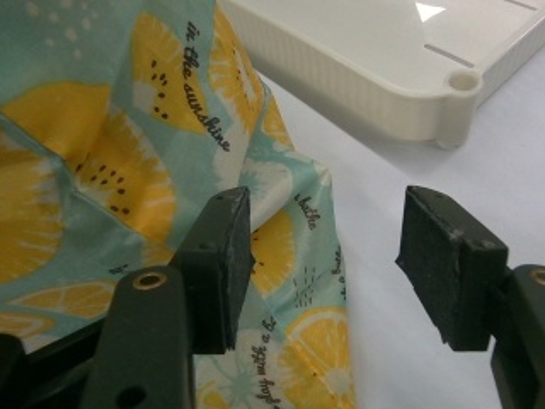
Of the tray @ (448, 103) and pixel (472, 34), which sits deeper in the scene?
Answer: pixel (472, 34)
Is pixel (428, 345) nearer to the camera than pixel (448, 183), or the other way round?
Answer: pixel (428, 345)
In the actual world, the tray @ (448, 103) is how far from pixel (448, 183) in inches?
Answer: 1.6 inches
